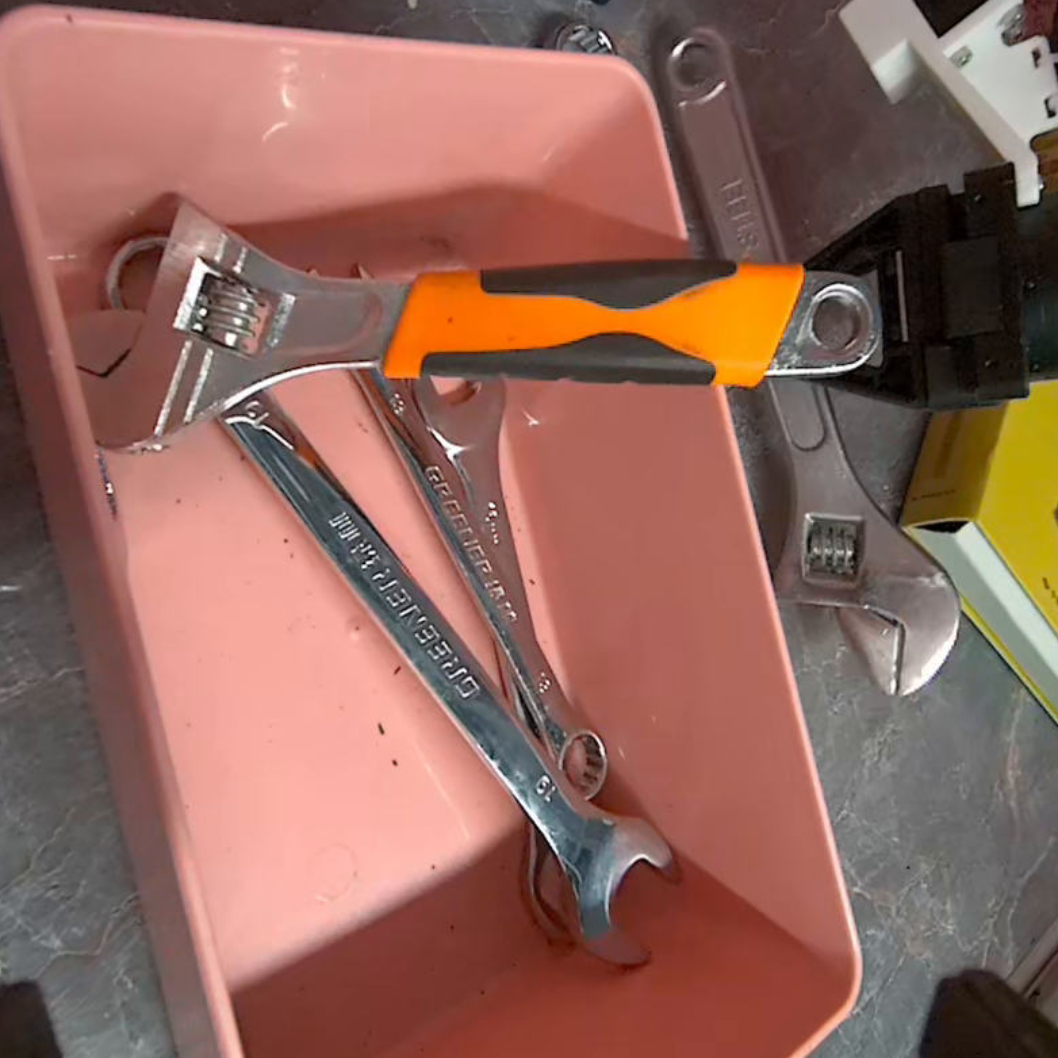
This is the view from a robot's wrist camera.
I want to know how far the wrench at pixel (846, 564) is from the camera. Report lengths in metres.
Around 0.36 meters.
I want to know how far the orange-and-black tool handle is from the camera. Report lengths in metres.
Around 0.22 meters.
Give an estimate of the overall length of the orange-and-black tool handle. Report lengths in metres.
Estimated 0.09 meters.
